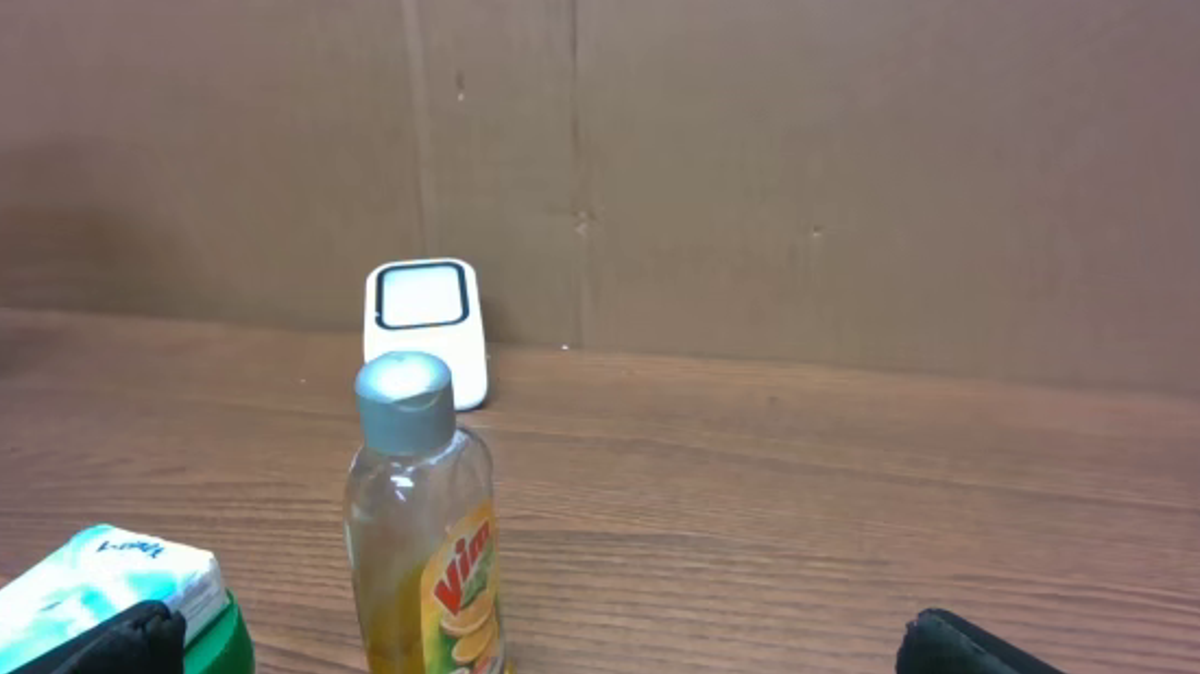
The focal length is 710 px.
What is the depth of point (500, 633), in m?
0.277
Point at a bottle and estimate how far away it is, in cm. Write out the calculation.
Position in the image: (422, 520)
Edge pixels: (351, 569), (496, 554)
Apparent size = sqrt((496 - 351)^2 + (569 - 554)^2) = 146 px
True size: about 5.1 cm
Distance = focal length * true size / apparent size = 710 * 5.1 / 146 = 24.8 cm
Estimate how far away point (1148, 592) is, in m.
0.352
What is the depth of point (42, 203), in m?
0.758
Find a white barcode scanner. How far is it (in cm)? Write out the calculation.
Position in the image: (422, 291)
Edge pixels: (365, 334), (483, 334)
Apparent size = 483 - 365 = 118 px
True size: about 8.9 cm
Distance = focal length * true size / apparent size = 710 * 8.9 / 118 = 53.6 cm
